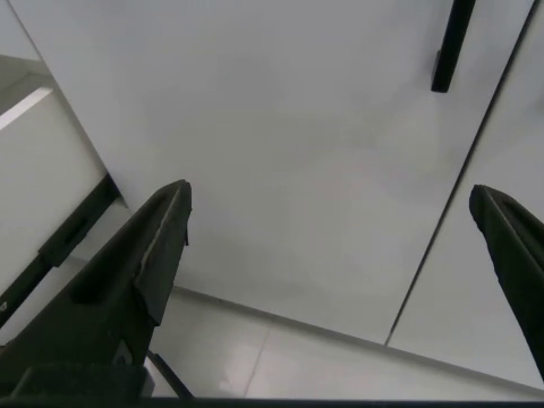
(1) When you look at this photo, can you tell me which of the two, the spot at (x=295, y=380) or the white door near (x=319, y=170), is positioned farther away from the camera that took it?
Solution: The farther one is the spot at (x=295, y=380).
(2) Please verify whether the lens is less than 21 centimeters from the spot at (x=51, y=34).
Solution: No.
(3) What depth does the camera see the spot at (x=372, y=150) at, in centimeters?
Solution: It's 31.8 centimeters away.
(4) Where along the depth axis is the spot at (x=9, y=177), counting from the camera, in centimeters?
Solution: It's roughly 40.3 centimeters from the lens.
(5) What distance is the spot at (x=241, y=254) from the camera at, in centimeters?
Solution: Roughly 54.1 centimeters from the viewpoint.
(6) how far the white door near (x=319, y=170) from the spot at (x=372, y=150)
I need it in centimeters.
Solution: ~6.1 centimeters
